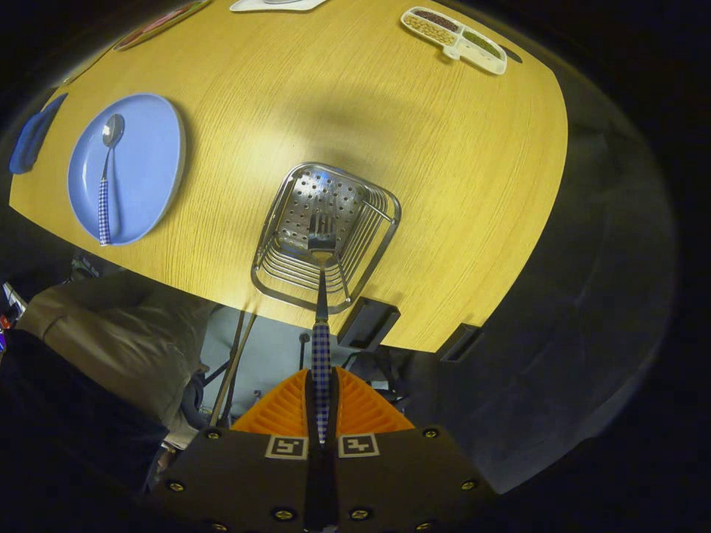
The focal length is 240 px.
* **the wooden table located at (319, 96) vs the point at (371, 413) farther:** the wooden table located at (319, 96)
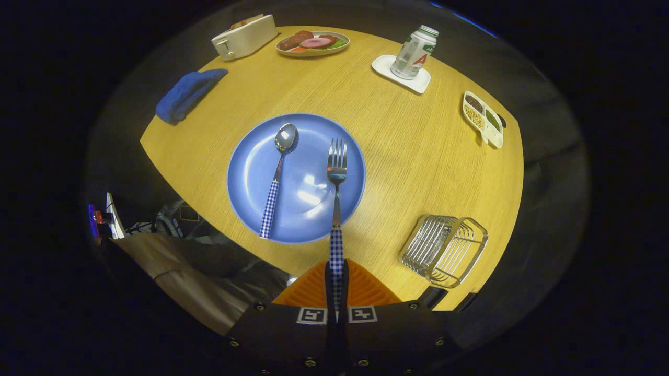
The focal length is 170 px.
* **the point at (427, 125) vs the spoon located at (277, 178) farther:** the point at (427, 125)
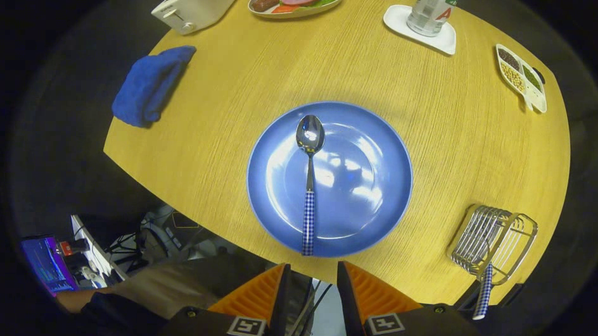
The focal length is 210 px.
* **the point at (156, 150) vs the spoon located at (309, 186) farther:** the point at (156, 150)
